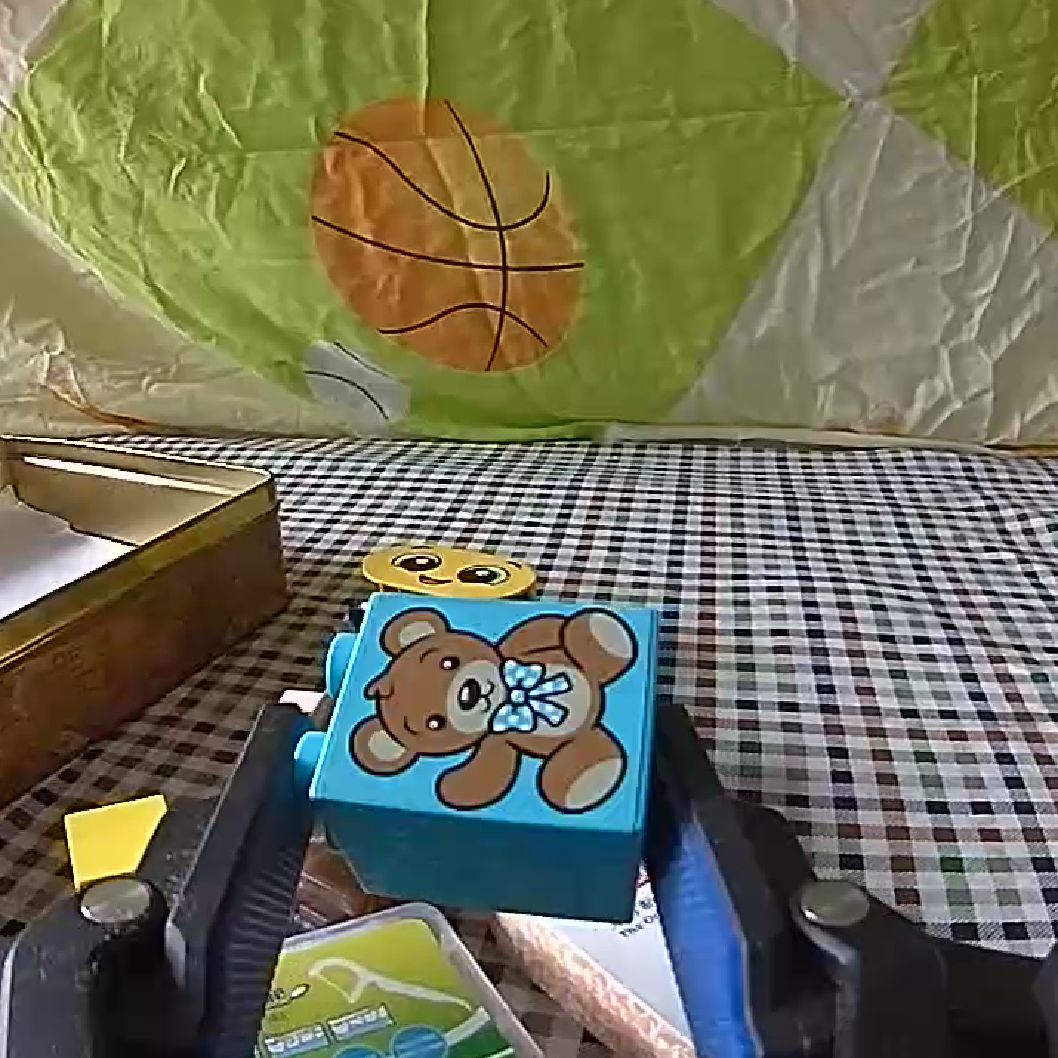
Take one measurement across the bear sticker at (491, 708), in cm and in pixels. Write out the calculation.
Real size ≈ 2.6 cm
Edge pixels: (376, 705), (602, 711)
Size in pixels = √((602 - 376)² + (711 - 705)²) = 226 px
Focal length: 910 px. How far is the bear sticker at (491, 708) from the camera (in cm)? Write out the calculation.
Depth = focal length × real size / size in pixels = 910 × 2.6 / 226 = 10.5 cm
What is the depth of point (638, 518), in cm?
43.1
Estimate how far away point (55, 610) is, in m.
0.24
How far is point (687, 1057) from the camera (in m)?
0.13
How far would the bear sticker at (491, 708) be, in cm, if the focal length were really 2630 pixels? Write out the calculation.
Depth = focal length × real size / size in pixels = 2630 × 2.6 / 226 = 30.3 cm
